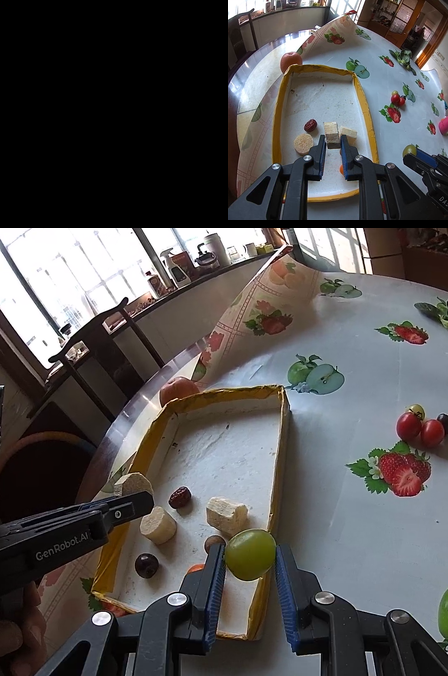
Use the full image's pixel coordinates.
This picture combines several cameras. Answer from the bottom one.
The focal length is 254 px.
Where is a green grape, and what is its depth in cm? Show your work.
Position in the image: (250, 554)
Edge pixels: (249, 581), (251, 529)
Span in pixels = sqrt((251 - 249)**2 + (581 - 529)**2) = 52 px
Physical span ~ 2.7 cm
Depth = focal length * physical span / span in pixels = 254 * 2.7 / 52 = 13.2 cm
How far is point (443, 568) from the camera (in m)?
0.164
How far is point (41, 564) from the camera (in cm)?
8.0
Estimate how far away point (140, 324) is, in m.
0.990
